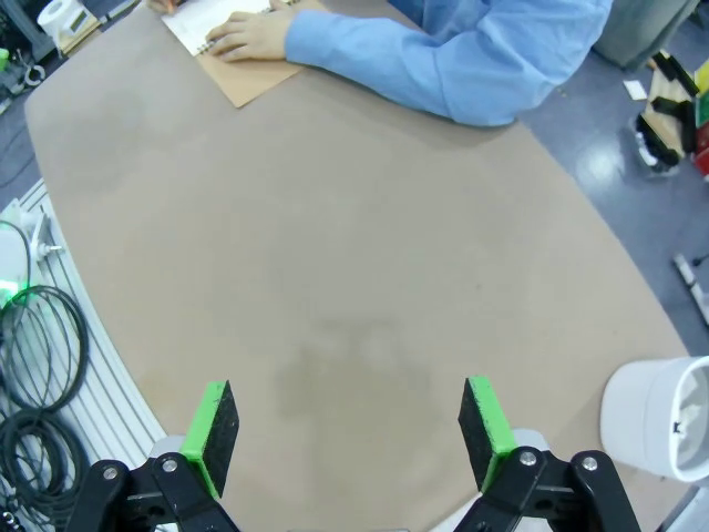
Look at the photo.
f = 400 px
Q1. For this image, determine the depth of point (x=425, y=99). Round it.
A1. roughly 45 centimetres

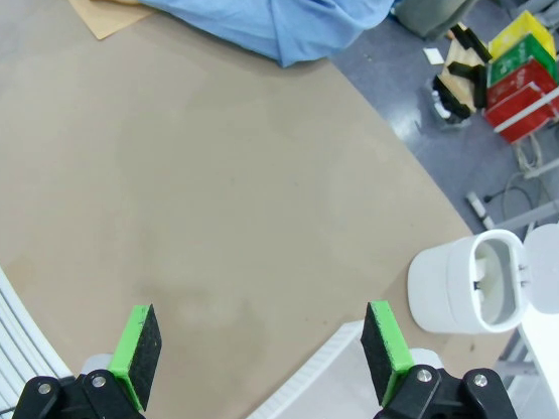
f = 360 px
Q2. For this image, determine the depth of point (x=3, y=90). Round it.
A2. roughly 42 centimetres

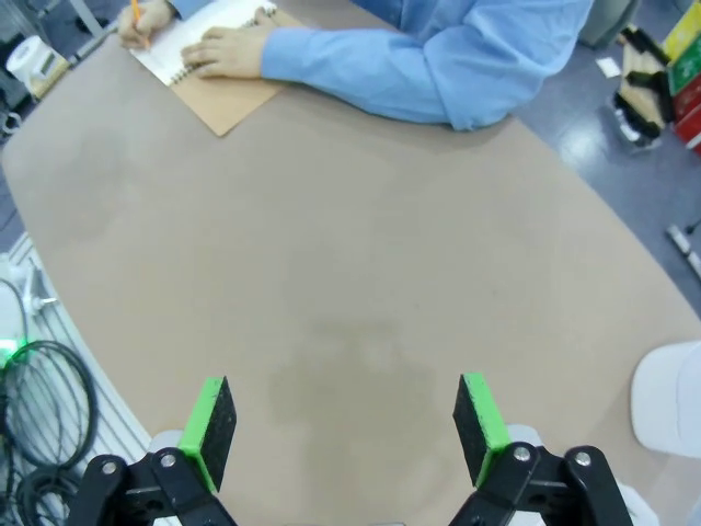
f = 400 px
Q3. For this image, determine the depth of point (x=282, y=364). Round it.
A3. roughly 40 centimetres

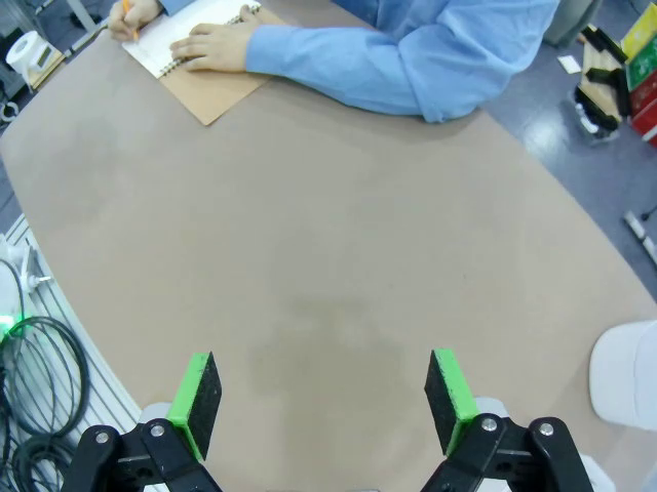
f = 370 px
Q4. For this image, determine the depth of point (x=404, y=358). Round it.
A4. roughly 40 centimetres

